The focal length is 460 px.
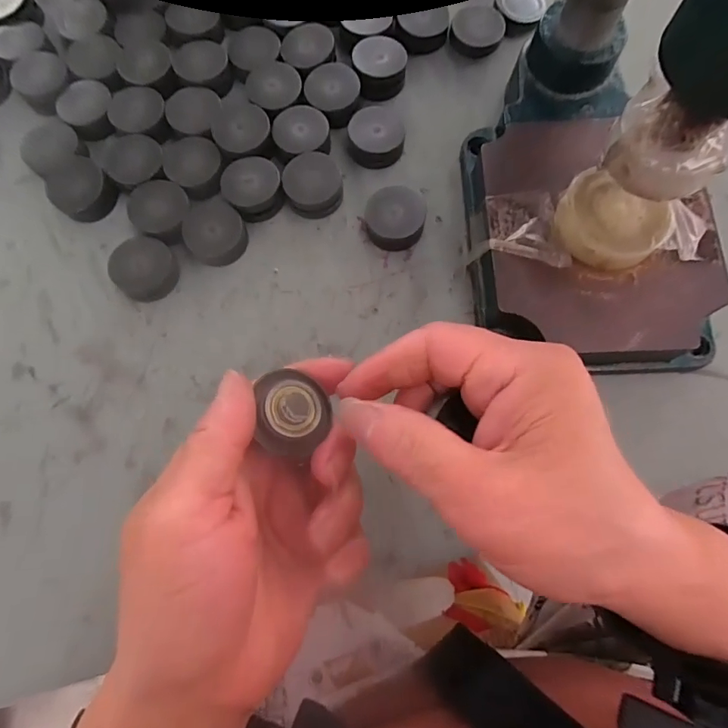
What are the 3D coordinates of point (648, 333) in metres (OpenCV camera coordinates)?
(0.131, -0.014, 0.214)

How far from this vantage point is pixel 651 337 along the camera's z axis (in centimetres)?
21.4

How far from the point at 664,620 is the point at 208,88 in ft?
1.095

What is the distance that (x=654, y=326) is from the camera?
21.5 cm

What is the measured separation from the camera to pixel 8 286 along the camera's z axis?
261 millimetres

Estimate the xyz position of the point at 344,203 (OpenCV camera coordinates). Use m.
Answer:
(-0.011, -0.093, 0.270)

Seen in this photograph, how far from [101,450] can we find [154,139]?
17.8 cm

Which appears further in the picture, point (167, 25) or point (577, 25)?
point (167, 25)

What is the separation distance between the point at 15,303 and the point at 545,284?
28.5 centimetres

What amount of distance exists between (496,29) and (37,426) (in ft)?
1.146

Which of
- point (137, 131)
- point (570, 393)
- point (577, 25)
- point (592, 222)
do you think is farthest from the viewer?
point (137, 131)

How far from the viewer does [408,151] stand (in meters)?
0.278

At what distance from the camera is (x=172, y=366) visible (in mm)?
249

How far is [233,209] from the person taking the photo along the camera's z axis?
256 mm

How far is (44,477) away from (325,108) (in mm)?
253

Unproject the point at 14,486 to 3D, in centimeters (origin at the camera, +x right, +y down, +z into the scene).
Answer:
(-17.6, 6.2, 23.4)

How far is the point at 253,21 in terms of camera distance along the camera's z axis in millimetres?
295

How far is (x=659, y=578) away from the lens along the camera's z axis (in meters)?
0.136

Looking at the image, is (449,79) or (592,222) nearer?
(592,222)

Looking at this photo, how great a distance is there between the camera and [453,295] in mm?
255

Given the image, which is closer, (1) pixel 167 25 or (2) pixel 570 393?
(2) pixel 570 393

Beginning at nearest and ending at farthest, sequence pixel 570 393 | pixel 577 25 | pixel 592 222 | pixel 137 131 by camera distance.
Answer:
1. pixel 570 393
2. pixel 592 222
3. pixel 577 25
4. pixel 137 131

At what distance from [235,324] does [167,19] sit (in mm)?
208
